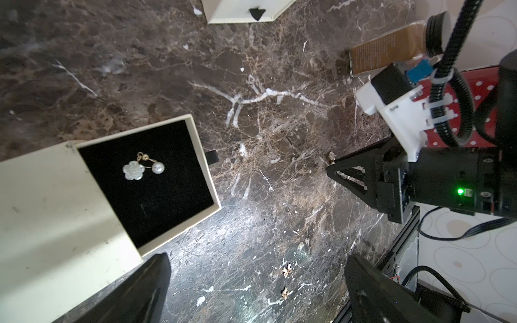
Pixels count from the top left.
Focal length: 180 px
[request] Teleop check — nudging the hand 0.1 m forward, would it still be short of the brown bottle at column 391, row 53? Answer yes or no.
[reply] yes
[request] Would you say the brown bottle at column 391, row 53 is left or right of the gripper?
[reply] right
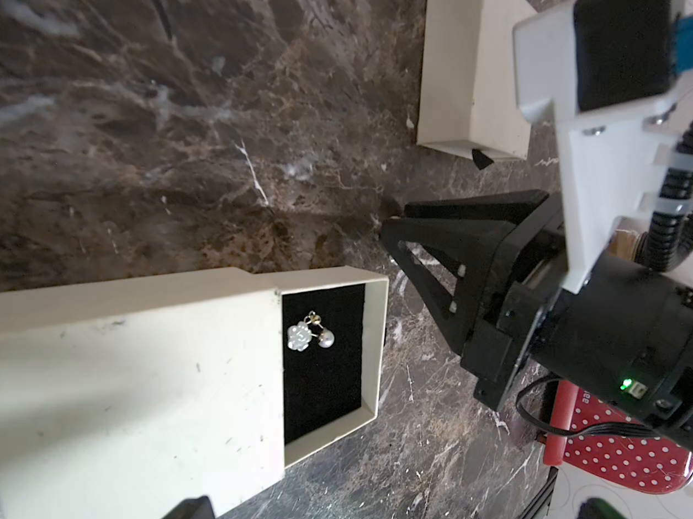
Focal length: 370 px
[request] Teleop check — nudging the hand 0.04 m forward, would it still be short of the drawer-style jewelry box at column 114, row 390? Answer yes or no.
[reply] no
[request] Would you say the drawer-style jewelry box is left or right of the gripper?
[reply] left
